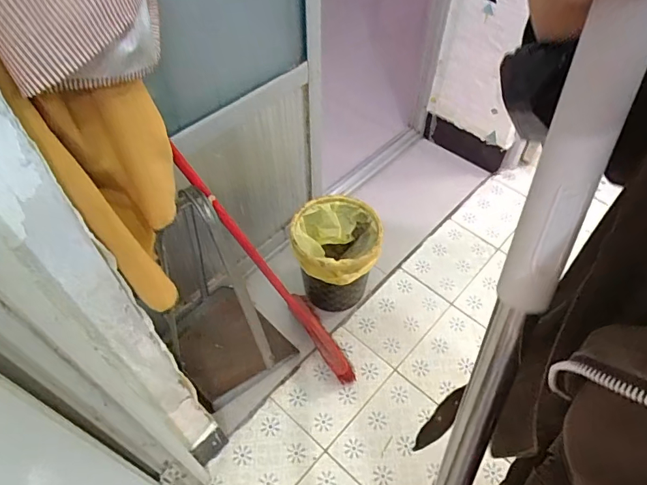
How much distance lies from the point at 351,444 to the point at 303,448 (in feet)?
0.42

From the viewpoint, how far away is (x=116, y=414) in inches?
26.96

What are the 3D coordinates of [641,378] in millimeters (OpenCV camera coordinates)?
(111, 47, 154)

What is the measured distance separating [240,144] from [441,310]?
32.31 inches

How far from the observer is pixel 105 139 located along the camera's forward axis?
567 millimetres

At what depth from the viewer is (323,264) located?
1.20 meters

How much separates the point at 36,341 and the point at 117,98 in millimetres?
280

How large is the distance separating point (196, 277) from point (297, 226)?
1.066ft

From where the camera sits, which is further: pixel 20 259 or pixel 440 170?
pixel 440 170

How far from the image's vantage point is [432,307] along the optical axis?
1.48 metres

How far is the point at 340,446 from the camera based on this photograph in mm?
1200

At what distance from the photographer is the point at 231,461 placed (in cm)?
117.8

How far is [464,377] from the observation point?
1312mm

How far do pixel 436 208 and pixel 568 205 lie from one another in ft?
5.53

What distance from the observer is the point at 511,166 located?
1.93m

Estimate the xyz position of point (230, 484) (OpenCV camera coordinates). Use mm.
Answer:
(-234, 610, 1142)

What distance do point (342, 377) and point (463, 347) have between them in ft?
1.31

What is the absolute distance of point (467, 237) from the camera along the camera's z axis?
5.465 ft

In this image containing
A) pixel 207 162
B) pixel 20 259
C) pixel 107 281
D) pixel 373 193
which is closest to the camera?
pixel 20 259

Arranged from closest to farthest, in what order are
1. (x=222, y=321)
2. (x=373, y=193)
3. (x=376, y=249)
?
(x=376, y=249)
(x=222, y=321)
(x=373, y=193)

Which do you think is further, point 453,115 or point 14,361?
point 453,115

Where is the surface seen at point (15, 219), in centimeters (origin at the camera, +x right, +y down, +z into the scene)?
(-28.9, -2.2, 43.7)
